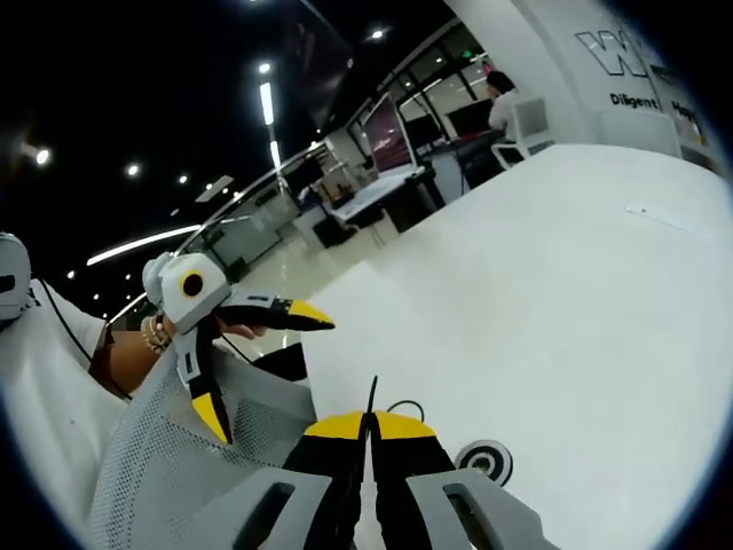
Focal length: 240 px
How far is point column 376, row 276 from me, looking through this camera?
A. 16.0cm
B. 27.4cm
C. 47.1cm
C

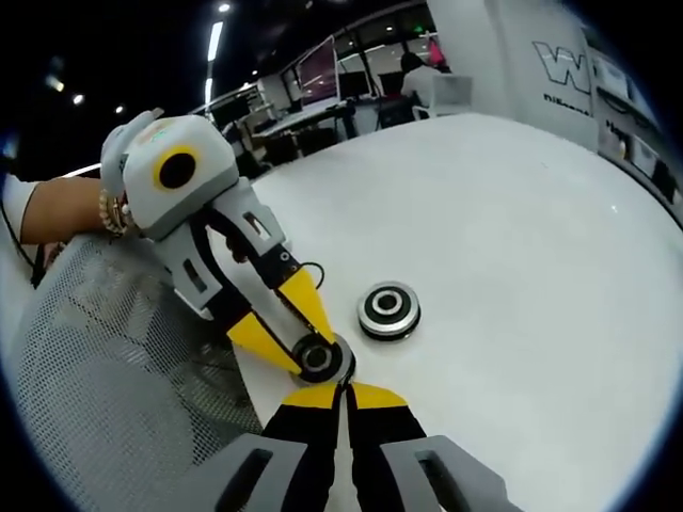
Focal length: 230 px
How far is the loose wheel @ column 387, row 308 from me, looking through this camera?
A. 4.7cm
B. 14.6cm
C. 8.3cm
B

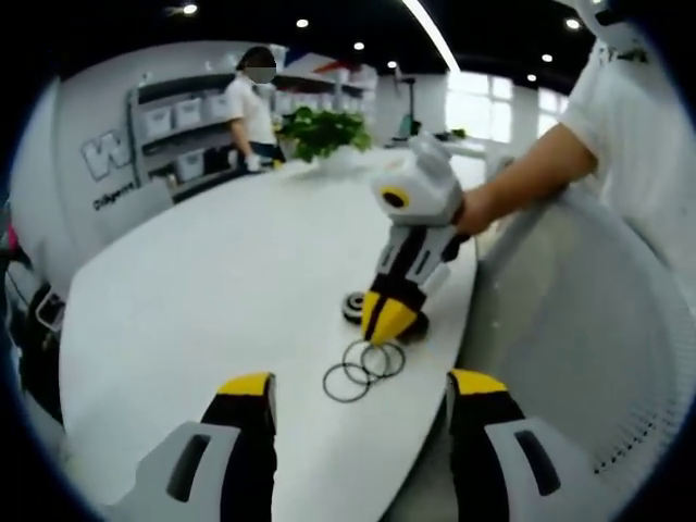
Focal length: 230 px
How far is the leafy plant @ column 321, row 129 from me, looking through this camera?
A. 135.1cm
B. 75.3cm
B

